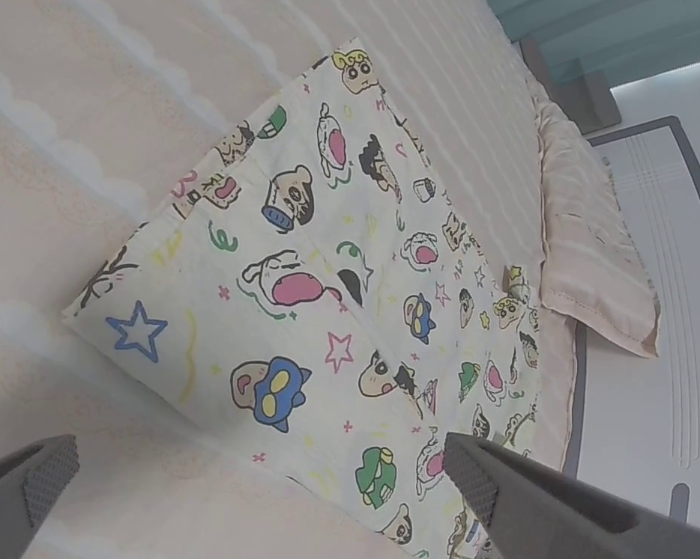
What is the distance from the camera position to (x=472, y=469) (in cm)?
8.8

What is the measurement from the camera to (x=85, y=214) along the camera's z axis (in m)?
0.146

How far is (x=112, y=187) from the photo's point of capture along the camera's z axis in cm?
15.7

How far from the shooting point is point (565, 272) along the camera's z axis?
0.767 meters

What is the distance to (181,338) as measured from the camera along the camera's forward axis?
16.3cm

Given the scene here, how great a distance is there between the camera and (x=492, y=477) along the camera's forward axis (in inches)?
3.15

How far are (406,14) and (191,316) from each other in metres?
0.512

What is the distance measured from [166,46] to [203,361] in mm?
181

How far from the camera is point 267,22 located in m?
0.255

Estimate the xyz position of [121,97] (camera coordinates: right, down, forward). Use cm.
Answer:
(-11.4, -9.5, 16.3)

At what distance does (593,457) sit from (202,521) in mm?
972

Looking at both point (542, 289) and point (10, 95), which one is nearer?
point (10, 95)

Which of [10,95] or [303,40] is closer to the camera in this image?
[10,95]

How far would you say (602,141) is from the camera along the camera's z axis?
131.2cm

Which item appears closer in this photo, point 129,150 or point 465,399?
point 129,150

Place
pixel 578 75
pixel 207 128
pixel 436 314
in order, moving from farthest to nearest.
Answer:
1. pixel 578 75
2. pixel 436 314
3. pixel 207 128

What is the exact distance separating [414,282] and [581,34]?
168.0cm

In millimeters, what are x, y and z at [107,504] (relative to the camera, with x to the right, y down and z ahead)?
(-103, 105, 138)

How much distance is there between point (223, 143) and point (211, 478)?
0.613 feet

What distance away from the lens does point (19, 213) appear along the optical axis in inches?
4.82

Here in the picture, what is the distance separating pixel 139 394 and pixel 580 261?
33.49 inches

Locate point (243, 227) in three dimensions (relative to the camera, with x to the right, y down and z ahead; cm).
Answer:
(-5.8, -2.8, 20.5)

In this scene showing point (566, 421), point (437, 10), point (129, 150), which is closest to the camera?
point (129, 150)
